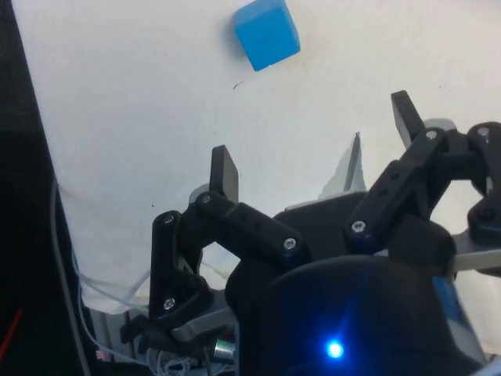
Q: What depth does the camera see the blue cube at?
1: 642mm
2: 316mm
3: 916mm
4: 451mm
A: 4
